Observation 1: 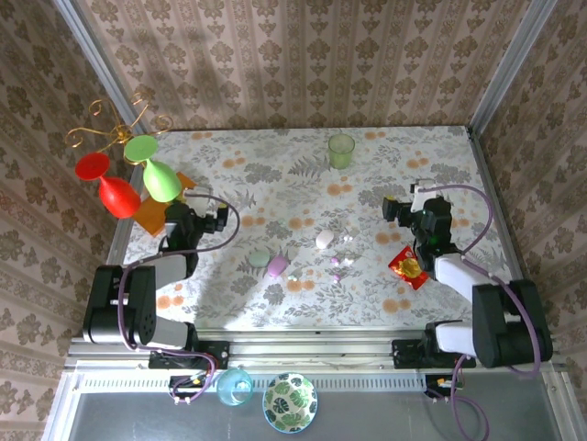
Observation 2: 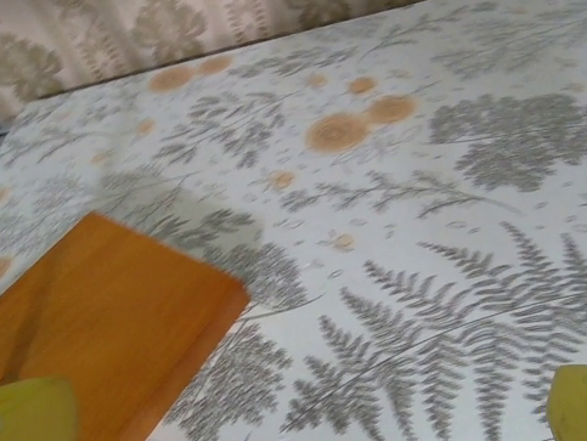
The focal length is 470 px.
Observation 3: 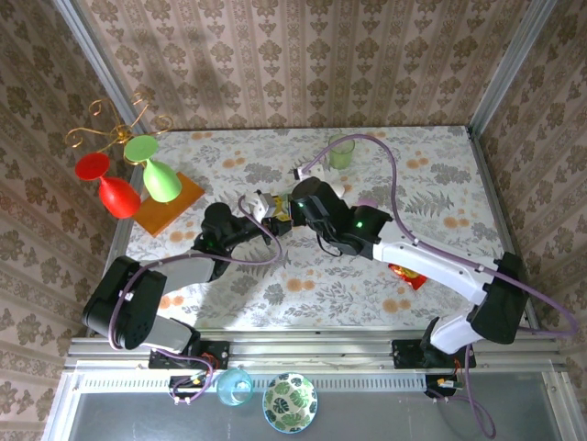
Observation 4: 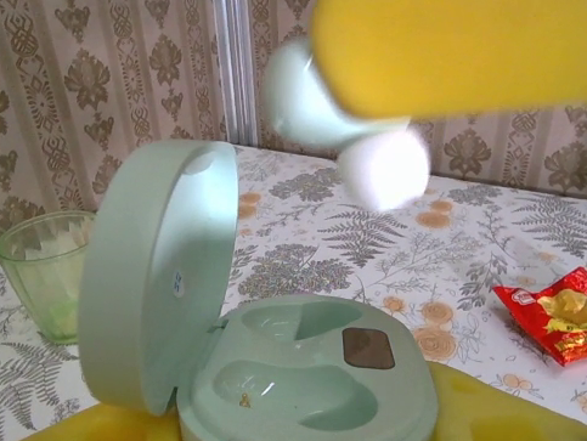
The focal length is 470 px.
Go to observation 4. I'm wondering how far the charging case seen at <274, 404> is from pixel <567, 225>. approx. 579 millimetres
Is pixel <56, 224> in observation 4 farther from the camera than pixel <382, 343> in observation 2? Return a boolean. true
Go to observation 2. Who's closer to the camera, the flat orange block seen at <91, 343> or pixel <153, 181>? the flat orange block seen at <91, 343>
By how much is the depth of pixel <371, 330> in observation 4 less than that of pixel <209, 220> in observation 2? 201 millimetres
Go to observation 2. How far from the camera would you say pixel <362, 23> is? approx. 412 millimetres
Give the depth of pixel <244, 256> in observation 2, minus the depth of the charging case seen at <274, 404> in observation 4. 196 millimetres
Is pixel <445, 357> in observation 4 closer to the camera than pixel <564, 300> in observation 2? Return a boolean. false
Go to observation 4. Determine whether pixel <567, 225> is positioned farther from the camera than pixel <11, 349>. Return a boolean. true
